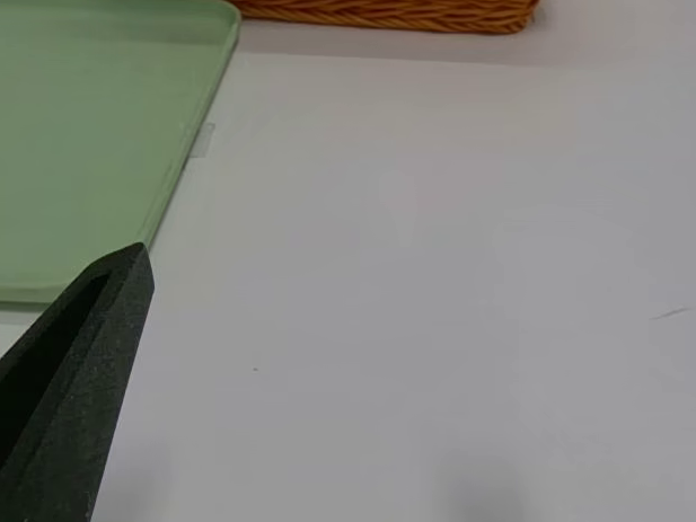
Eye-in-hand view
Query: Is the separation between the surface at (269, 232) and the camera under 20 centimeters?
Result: nope
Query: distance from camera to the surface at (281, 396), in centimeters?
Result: approx. 23.6 centimeters
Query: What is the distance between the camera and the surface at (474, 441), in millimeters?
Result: approx. 223 millimeters
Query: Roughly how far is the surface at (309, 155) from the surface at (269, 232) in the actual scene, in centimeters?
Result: approx. 6.0 centimeters
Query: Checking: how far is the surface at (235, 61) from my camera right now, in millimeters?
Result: approx. 419 millimeters
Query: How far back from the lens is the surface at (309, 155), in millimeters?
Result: approx. 346 millimeters
